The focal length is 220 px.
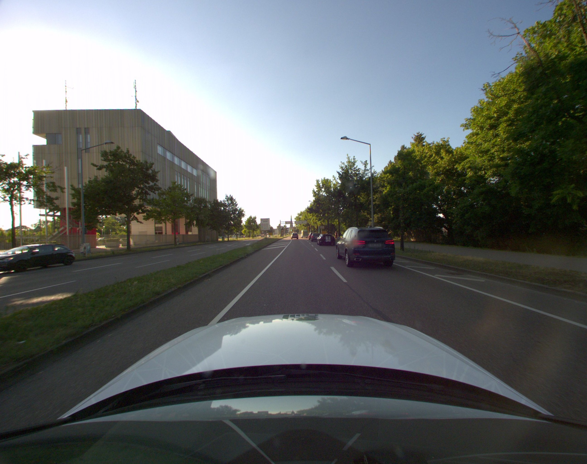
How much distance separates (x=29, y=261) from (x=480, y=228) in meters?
28.8

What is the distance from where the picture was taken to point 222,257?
11.7m

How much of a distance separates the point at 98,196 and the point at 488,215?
110ft

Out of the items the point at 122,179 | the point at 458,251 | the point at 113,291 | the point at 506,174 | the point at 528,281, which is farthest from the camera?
the point at 122,179

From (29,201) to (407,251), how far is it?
88.7ft

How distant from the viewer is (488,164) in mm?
12876

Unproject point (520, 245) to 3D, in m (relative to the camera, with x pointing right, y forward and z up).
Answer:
(15.67, 15.42, -1.03)

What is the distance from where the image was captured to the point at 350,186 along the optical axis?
23.9 meters

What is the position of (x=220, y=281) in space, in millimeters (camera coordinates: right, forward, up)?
(-2458, 7003, -1612)

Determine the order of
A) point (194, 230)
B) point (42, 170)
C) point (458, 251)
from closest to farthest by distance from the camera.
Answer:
1. point (458, 251)
2. point (42, 170)
3. point (194, 230)

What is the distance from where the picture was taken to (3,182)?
13.7 meters

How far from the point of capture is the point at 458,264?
8.66m

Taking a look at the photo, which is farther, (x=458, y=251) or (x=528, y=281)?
(x=458, y=251)

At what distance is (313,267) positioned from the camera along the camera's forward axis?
9.40 metres

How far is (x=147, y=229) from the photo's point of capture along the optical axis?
193 ft

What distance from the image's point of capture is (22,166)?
14.6 meters

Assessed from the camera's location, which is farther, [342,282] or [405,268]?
[405,268]

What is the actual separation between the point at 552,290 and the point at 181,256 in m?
19.1

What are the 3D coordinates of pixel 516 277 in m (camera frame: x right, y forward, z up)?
(6.17, 6.20, -1.32)

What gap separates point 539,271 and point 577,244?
11988 millimetres

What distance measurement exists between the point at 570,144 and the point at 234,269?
34.3ft

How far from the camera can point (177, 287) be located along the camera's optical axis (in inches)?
221

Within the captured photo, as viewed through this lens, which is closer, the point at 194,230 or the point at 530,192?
the point at 530,192
